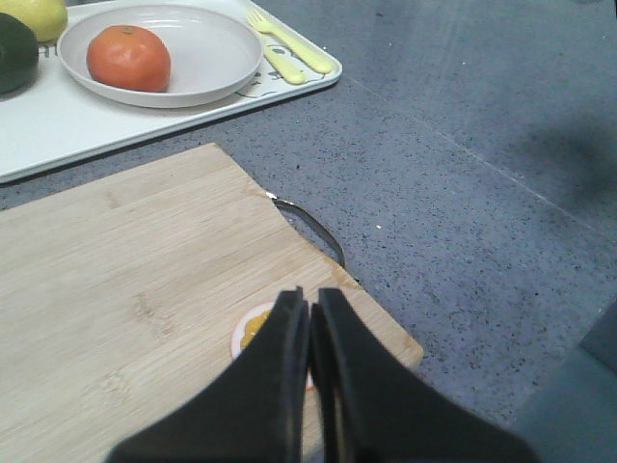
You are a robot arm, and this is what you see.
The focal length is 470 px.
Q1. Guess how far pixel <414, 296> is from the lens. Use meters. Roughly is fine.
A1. 0.33 m from the camera.

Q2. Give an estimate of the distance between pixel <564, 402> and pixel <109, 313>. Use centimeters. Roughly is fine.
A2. Roughly 27 cm in a straight line.

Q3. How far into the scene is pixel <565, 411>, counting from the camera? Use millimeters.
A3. I'd estimate 278 mm.

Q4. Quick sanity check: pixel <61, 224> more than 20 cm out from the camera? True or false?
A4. true

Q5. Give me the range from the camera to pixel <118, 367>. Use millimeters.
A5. Somewhere near 250 mm.

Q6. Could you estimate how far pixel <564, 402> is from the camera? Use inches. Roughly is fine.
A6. About 11 in.

